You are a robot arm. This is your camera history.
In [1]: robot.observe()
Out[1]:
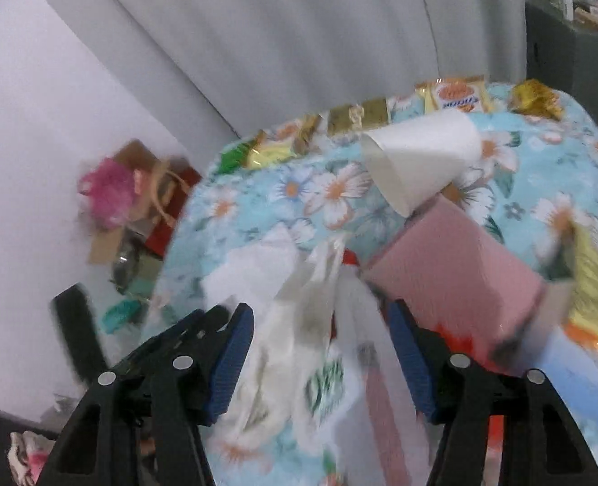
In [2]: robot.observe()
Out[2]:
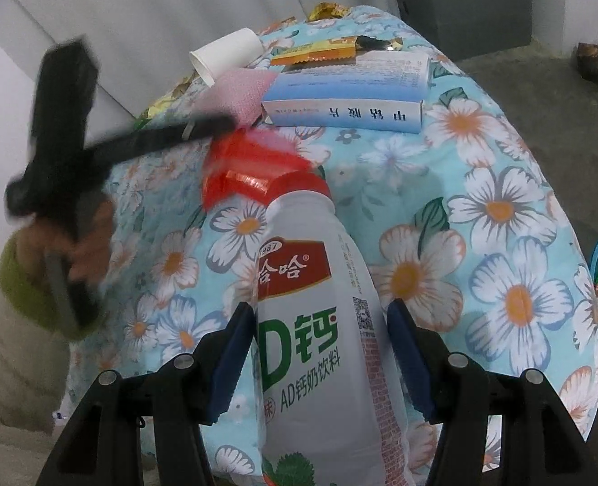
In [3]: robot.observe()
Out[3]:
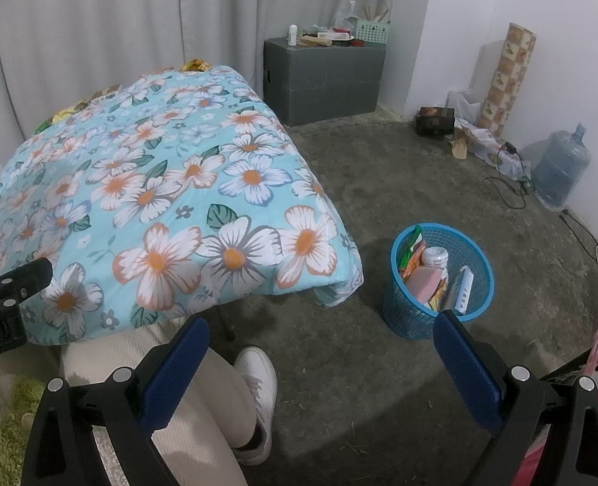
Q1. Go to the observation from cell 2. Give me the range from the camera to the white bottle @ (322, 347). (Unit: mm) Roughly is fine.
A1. 87

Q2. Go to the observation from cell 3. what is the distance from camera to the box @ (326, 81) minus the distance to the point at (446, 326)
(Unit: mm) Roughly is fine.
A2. 1091

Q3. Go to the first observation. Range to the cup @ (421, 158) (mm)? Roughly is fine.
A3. 182

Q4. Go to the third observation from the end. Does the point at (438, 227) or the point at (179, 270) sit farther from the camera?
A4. point at (179, 270)

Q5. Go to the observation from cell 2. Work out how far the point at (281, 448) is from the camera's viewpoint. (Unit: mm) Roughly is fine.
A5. 69

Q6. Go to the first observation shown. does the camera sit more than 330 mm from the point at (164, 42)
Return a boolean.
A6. True

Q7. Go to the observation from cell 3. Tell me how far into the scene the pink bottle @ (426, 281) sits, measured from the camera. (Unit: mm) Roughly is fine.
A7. 579

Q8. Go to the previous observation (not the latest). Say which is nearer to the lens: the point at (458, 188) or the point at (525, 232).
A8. point at (525, 232)

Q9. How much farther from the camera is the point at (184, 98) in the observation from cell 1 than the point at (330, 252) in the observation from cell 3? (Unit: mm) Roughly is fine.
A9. 601

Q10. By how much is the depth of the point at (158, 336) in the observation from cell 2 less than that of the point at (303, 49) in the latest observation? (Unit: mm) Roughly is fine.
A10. 811

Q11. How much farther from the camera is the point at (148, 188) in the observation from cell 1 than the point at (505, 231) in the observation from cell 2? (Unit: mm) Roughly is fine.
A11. 705

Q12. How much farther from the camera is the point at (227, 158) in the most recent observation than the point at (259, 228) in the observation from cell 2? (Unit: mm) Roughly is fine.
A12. 89

